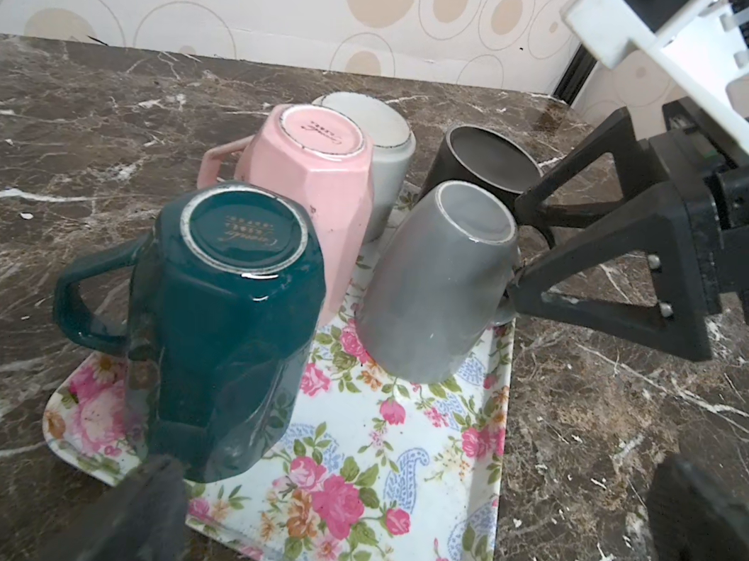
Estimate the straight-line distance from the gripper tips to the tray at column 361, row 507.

about 168 millimetres

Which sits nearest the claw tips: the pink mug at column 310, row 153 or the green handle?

the pink mug

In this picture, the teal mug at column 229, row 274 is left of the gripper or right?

left

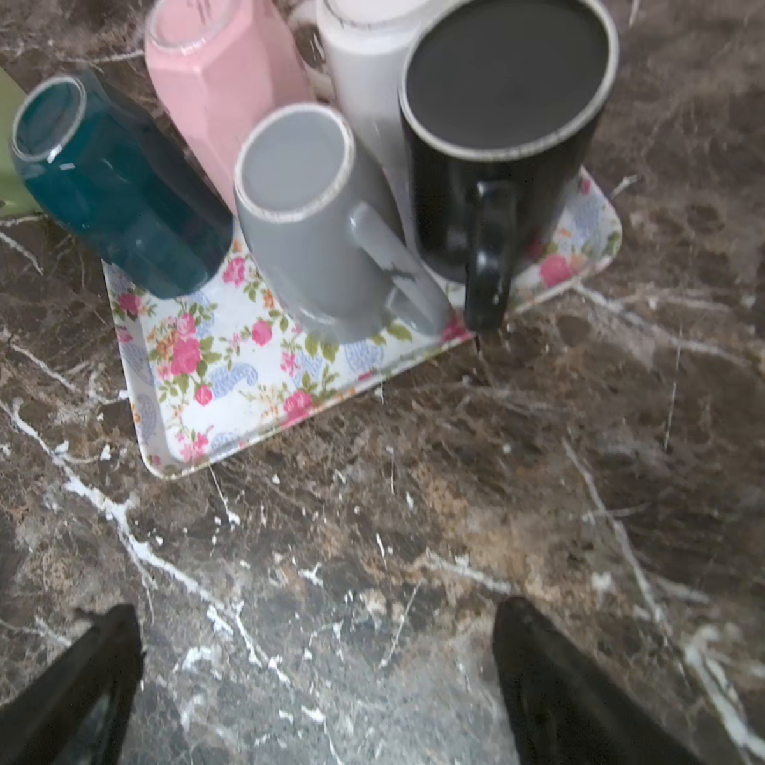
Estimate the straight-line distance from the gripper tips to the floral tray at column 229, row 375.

about 200 millimetres

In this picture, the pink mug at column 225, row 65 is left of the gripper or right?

left

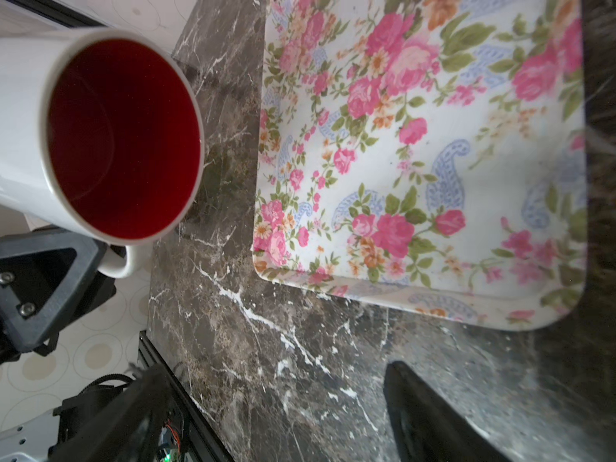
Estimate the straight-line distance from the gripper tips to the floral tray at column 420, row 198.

about 116 millimetres

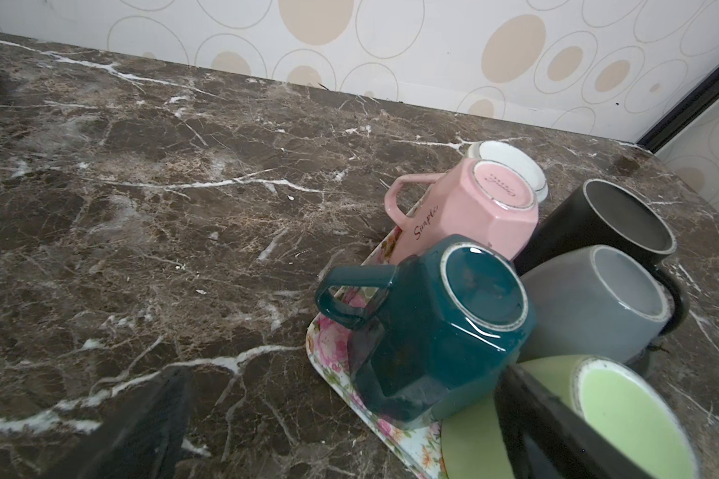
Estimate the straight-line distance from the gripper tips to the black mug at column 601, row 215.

about 275 millimetres

